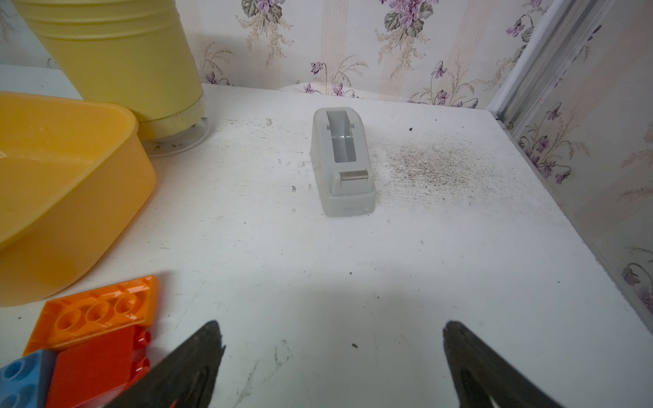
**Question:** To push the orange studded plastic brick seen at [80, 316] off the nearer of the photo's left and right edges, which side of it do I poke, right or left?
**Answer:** right

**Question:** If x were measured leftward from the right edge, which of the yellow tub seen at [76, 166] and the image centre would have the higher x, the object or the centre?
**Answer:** the object

